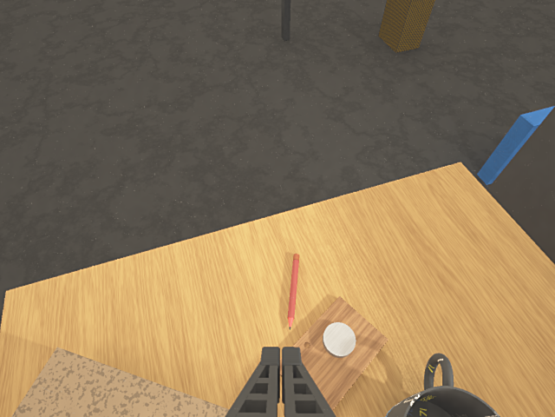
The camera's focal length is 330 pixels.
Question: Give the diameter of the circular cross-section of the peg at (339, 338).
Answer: approx. 0.04 metres

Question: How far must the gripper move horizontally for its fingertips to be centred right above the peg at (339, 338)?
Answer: approx. 0.10 metres

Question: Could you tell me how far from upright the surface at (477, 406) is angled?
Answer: approx. 1°

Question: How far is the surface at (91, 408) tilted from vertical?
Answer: approx. 90°

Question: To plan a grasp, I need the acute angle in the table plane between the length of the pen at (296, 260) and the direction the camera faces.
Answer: approx. 7°

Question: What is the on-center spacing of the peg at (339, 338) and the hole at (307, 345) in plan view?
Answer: approx. 0.04 metres

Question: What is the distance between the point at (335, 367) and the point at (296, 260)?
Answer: approx. 0.14 metres

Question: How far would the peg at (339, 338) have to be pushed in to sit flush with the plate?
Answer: approx. 0.01 metres

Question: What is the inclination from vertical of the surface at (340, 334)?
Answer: approx. 90°

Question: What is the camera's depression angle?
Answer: approx. 54°

